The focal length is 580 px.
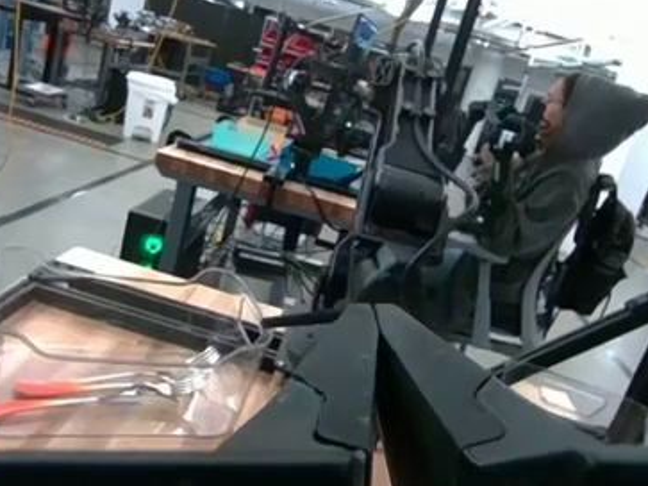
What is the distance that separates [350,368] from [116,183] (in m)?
4.453

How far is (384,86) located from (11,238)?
277.5 cm

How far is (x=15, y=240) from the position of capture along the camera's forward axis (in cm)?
290.6

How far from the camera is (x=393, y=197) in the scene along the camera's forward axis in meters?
0.513

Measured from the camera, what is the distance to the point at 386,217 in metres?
0.517

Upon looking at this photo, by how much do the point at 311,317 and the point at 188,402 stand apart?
0.166 m

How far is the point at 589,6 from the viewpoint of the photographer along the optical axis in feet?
15.579

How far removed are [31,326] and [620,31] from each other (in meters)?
5.295

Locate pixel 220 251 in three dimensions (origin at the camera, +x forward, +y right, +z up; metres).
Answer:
(2.762, -0.494, -0.038)

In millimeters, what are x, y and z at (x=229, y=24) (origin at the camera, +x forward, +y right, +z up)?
(5094, -842, 1946)

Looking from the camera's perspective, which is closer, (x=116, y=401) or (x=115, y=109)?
(x=116, y=401)

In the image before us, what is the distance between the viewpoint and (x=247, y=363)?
25.38 inches

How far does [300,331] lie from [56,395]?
29.4 centimetres

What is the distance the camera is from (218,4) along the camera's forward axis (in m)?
5.057

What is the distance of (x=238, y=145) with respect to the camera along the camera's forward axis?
1.946 metres

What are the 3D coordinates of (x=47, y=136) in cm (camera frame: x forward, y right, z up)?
(482.0, -232.7, 89.3)

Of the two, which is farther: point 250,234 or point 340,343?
point 250,234

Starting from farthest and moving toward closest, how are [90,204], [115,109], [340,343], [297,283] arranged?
[115,109], [90,204], [297,283], [340,343]

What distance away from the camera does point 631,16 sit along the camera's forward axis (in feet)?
15.425

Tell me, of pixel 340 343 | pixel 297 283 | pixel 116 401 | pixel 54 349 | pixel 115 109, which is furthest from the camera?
pixel 115 109

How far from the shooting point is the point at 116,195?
3977mm

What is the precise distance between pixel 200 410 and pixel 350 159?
136.9 centimetres
